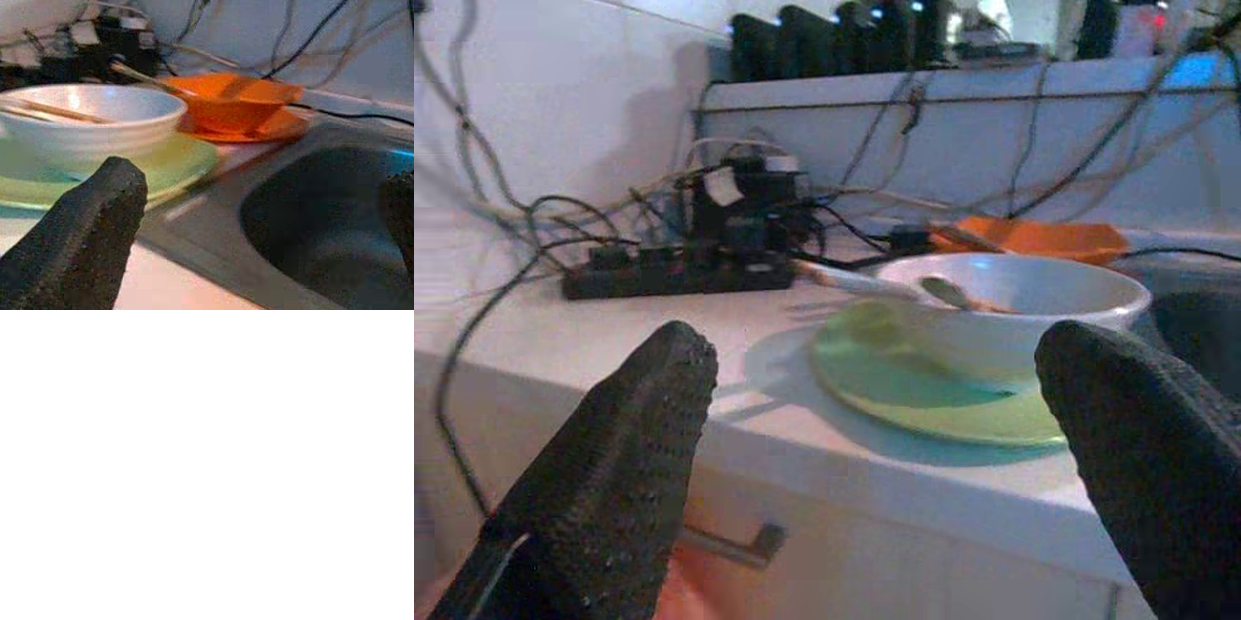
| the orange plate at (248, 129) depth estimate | 48 cm. |
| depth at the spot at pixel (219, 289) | 22 cm. |
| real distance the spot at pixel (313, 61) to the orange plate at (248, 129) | 22 cm. |
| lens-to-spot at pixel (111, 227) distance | 8 cm. |
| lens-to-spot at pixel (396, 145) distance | 49 cm. |
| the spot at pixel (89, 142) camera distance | 28 cm. |
